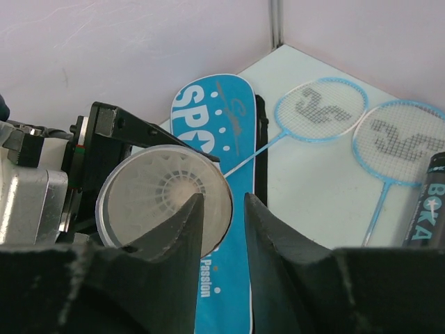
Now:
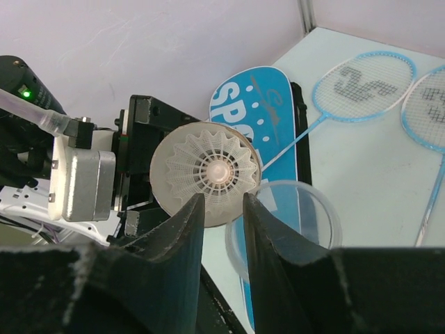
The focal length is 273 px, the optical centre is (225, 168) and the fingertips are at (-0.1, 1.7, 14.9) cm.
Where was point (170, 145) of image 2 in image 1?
[134, 166]
